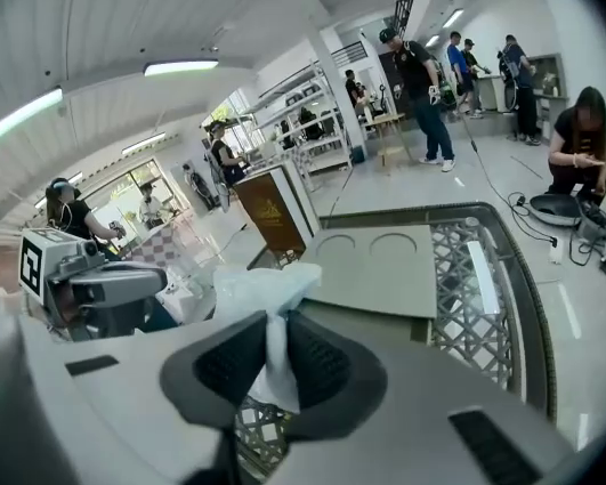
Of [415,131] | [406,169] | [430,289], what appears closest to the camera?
[430,289]

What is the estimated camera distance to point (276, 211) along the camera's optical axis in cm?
40.1

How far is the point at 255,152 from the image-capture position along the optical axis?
236.6 centimetres

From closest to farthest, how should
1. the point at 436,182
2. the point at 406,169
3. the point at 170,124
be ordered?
1. the point at 436,182
2. the point at 406,169
3. the point at 170,124

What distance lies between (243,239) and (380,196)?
79.49 inches

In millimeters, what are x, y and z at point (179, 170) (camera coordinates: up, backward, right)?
(2267, -4353, -3885)

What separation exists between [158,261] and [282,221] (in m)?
1.395

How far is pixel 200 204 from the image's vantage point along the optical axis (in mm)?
5000

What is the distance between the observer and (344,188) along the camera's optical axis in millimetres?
2352

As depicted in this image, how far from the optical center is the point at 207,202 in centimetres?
503.3

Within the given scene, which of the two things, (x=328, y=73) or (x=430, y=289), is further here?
(x=328, y=73)

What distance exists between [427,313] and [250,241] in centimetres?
246.7

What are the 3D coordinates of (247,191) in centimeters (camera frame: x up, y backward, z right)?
(13.0, -40.7, -14.0)

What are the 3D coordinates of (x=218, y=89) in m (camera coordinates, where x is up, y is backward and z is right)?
(3.623, -2.865, -1.902)

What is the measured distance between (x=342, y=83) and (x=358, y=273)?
11.848ft

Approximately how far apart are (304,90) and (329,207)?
2.274 metres

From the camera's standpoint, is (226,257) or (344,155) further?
(344,155)

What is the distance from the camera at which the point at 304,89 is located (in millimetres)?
2407

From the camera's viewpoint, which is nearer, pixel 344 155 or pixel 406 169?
pixel 406 169

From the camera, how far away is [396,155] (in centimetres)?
258.9

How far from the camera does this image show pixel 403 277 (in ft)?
0.778

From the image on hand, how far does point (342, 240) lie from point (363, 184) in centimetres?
216.3

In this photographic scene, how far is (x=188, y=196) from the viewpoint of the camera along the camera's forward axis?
474.2 centimetres
